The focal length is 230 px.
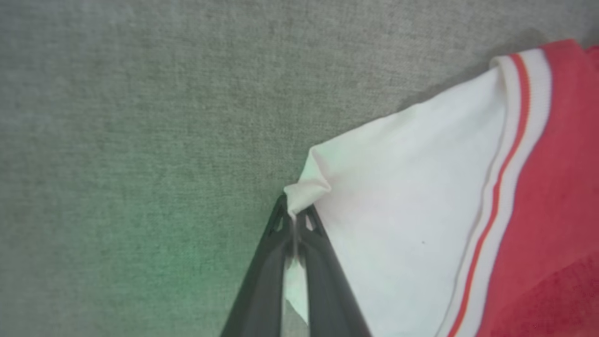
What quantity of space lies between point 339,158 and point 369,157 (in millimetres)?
13

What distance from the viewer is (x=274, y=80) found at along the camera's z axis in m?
0.079

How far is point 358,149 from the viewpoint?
0.092 meters

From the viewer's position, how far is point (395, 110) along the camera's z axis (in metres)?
0.091

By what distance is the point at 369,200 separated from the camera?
10.2 centimetres

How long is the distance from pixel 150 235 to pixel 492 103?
151mm

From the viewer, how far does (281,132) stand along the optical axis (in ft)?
0.279

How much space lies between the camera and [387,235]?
11.0 centimetres

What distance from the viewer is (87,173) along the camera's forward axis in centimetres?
7.7

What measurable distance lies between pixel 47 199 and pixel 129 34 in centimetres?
6.5

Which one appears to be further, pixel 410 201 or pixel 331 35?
pixel 410 201

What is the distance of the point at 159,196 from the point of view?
84 millimetres

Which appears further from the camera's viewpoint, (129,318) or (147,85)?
(129,318)

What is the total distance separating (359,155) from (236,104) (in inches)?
1.99

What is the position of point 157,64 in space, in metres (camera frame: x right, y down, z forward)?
(-0.045, -0.036, 0.071)

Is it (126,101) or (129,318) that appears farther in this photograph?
(129,318)

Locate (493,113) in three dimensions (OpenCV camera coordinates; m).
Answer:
(0.085, -0.028, 0.097)

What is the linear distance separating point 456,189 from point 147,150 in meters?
0.134

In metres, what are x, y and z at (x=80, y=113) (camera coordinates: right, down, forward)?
(-0.071, -0.021, 0.071)

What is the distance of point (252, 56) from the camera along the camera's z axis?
76mm

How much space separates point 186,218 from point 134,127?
0.037m
